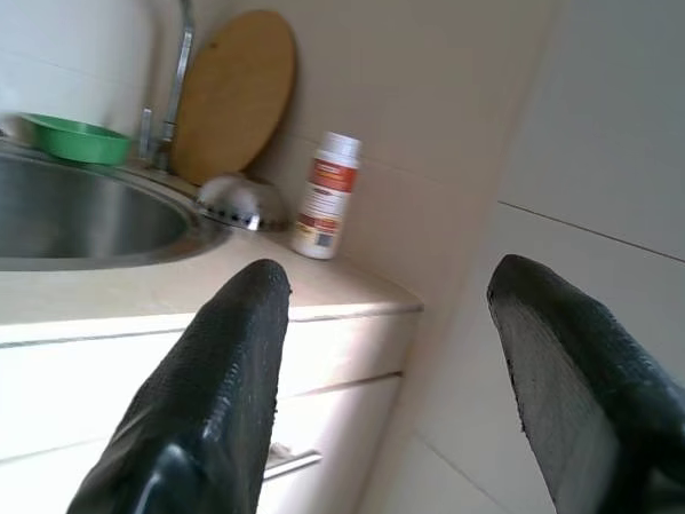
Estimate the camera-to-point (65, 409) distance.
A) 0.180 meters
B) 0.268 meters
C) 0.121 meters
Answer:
B) 0.268 meters
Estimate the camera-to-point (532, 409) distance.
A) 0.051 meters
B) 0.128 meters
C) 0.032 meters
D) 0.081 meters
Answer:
D) 0.081 meters
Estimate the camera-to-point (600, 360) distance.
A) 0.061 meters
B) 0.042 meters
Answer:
A) 0.061 meters
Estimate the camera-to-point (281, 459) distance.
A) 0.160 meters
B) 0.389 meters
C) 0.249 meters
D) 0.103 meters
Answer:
B) 0.389 meters
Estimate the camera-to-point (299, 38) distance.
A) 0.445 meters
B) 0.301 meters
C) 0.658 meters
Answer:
C) 0.658 meters
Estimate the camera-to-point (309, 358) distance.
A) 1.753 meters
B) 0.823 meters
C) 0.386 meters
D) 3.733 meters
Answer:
C) 0.386 meters
